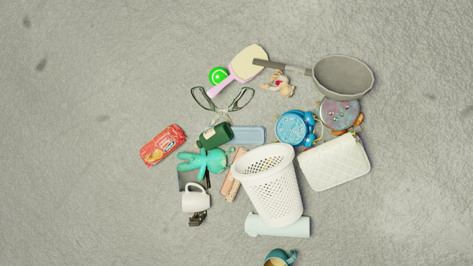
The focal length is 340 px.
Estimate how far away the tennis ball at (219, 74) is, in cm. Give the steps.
Edge pixels: (209, 81), (225, 69)
Actual size across the view ≈ 6.7 cm
Size in pixels = sqrt((225 - 209)^2 + (81 - 69)^2) = 20 px
Distance from the camera = focal length * actual size / size in pixels = 340 * 6.7 / 20 = 113.9 cm
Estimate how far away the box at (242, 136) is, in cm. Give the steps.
Edge pixels: (225, 143), (263, 144)
Actual size across the view ≈ 12.8 cm
Size in pixels = sqrt((263 - 225)^2 + (144 - 143)^2) = 38 px
Distance from the camera = focal length * actual size / size in pixels = 340 * 12.8 / 38 = 114.5 cm
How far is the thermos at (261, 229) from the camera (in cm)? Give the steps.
Edge pixels: (244, 224), (309, 225)
Actual size across the view ≈ 21.0 cm
Size in pixels = sqrt((309 - 244)^2 + (225 - 224)^2) = 65 px
Distance from the camera = focal length * actual size / size in pixels = 340 * 21.0 / 65 = 109.8 cm
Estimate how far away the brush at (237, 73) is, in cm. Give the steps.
Edge pixels: (208, 97), (264, 50)
Actual size across the view ≈ 23.0 cm
Size in pixels = sqrt((264 - 208)^2 + (97 - 50)^2) = 73 px
Distance from the camera = focal length * actual size / size in pixels = 340 * 23.0 / 73 = 107.1 cm
